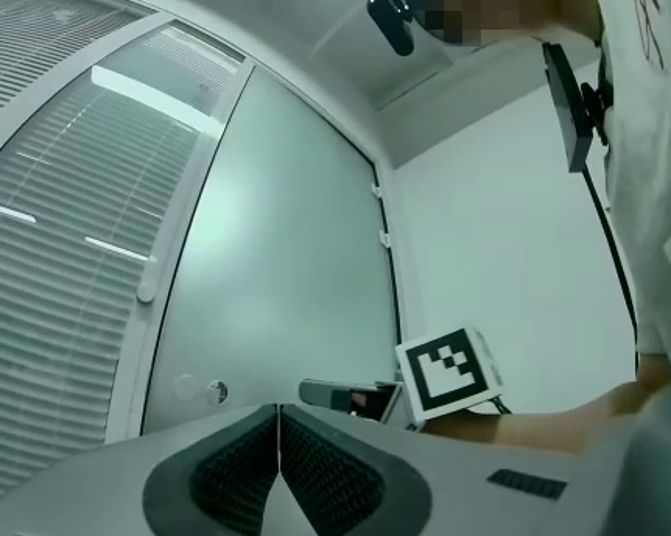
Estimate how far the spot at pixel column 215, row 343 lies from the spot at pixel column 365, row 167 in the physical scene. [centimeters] ~126.8 centimeters
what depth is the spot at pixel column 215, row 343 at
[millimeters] ~404 millimeters
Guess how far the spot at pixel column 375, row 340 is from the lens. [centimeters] ~83.9 centimeters
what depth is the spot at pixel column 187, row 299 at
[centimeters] ~38.9 centimeters
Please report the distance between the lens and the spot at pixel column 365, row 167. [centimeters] ~135.4 centimeters
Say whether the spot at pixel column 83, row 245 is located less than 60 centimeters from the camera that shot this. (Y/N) Y
